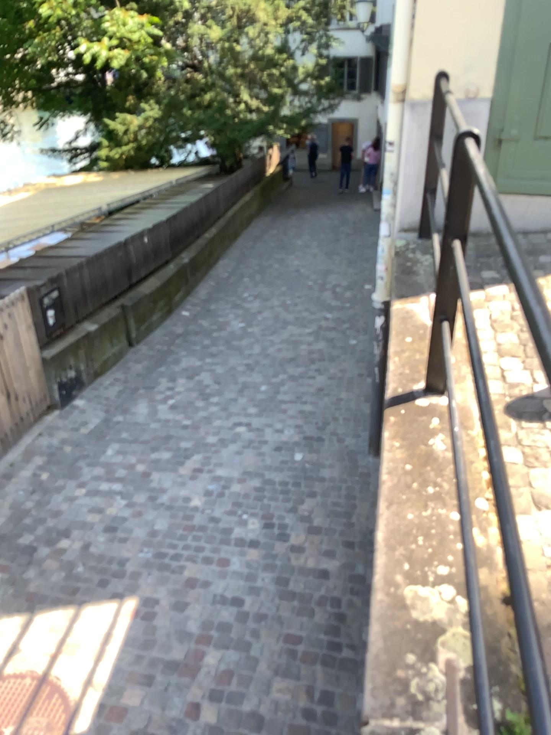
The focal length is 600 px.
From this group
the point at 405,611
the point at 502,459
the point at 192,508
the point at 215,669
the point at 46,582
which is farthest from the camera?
the point at 192,508

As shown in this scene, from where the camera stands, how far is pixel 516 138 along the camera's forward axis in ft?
11.3

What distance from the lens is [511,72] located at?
337 centimetres

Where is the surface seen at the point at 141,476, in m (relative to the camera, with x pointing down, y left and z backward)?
(0.89, 1.09, -4.82)

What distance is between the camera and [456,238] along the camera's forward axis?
1.97m

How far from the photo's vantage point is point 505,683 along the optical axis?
135 cm

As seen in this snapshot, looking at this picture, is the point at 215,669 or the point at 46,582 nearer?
the point at 215,669

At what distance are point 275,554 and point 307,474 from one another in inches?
37.6

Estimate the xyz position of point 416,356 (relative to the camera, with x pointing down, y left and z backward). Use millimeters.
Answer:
(-39, -590, -2541)

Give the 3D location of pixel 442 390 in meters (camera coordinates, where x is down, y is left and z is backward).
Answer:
(0.10, -0.64, -2.34)

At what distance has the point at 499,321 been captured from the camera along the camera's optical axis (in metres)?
2.81

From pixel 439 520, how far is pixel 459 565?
0.56 feet

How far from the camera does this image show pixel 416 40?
3455 mm

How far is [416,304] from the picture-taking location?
299cm

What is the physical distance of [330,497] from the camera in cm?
448

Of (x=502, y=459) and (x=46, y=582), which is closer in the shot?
(x=502, y=459)

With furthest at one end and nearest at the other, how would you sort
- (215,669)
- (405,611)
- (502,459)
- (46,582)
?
(46,582) > (215,669) > (502,459) > (405,611)

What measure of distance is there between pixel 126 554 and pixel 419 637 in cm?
292

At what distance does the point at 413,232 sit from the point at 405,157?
1.53 ft

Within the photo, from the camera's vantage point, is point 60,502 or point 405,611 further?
point 60,502

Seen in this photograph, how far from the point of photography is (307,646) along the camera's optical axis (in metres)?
3.25

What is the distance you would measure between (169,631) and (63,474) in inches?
80.6

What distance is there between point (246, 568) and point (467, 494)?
7.54 feet
